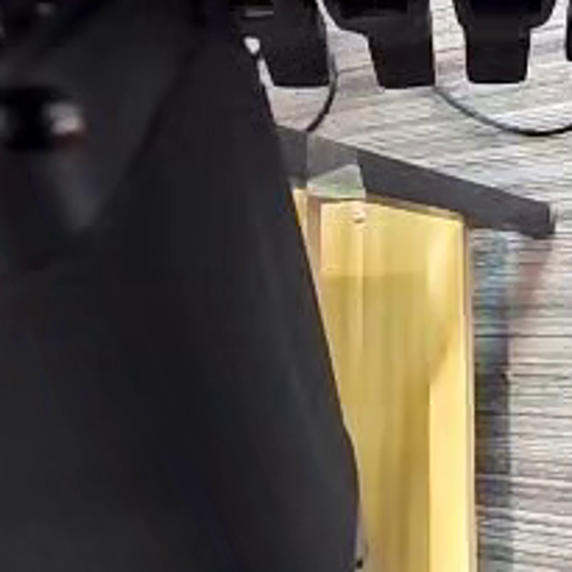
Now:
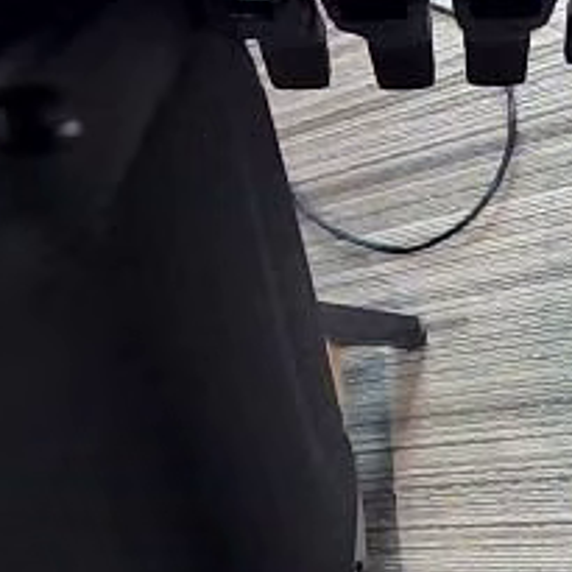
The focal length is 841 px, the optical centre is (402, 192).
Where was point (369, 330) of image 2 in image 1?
[494, 213]
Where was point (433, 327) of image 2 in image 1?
[564, 217]
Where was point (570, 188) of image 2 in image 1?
out of view
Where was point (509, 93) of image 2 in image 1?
out of view
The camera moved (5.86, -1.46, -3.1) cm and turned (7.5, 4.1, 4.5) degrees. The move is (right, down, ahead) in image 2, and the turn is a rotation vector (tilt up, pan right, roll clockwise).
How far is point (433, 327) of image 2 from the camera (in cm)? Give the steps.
In image 1: (564, 217)
Lens distortion: small
Corrected for the turn = (564, 217) rotated by (-7.5, -4.1, -4.5) degrees = (510, 317)
Shift in x = 510 - 433 = 77 px
Pixels from centre = 510 - 402 = 108 px
Depth = (focal length * move right - pixels from centre * move ahead) / shift = (841 * 5.86 - 108 * (-3.1)) / 77 = (4928.26 - (-334.8)) / 77 = 5263.06 / 77 = 68.4 cm
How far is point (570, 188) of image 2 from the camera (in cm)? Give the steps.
In image 1: out of view, so can't triangulate
Depth by eye: about 65.5 cm
